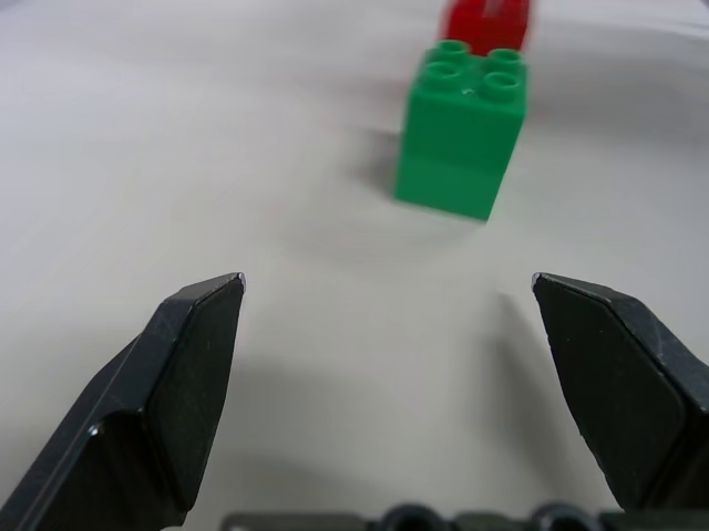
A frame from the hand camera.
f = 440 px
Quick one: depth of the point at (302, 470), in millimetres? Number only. 85
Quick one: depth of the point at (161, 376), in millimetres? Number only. 62
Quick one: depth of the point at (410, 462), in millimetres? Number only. 88
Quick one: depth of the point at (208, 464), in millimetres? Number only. 81
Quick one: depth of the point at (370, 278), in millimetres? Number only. 120
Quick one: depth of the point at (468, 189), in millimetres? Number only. 133
